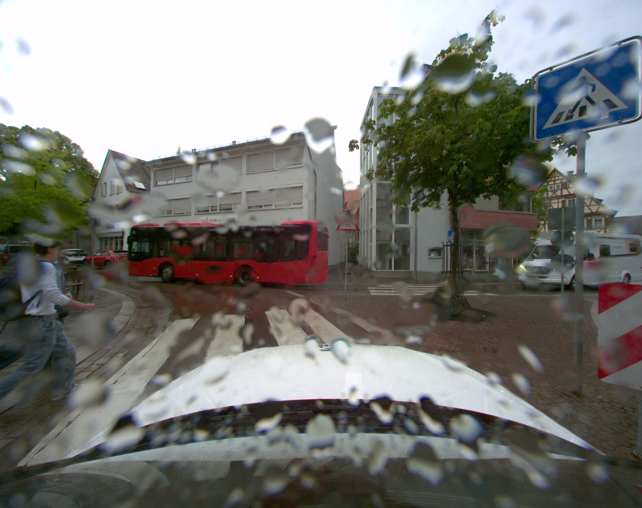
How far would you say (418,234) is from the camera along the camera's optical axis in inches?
605

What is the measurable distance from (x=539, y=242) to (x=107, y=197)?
36943 mm

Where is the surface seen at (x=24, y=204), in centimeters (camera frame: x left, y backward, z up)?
(1140, -910, 180)

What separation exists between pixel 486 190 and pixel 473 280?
386 inches

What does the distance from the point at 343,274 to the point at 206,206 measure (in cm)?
1216

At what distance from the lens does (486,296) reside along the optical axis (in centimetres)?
836

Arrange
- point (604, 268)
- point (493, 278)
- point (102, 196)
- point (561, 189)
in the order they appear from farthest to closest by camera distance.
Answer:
point (561, 189)
point (102, 196)
point (493, 278)
point (604, 268)

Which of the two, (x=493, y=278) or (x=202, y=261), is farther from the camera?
(x=493, y=278)

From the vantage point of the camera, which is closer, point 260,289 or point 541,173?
point 541,173

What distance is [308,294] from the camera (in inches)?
401

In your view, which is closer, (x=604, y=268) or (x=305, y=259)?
(x=305, y=259)

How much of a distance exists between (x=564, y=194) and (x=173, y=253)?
45.8m

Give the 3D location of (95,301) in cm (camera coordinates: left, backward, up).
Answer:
(262, -273, -54)

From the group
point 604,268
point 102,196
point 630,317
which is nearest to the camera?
point 630,317

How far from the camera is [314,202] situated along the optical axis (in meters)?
16.9

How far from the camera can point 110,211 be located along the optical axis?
25265 mm

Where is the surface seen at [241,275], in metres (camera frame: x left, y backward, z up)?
(4.02, -11.45, -1.10)

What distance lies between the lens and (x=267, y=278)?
10803mm

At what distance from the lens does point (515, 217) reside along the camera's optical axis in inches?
660

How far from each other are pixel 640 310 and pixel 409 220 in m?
10.8

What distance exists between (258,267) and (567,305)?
35.2 feet

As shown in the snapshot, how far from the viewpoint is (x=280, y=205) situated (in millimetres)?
16928

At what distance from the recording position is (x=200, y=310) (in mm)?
11430
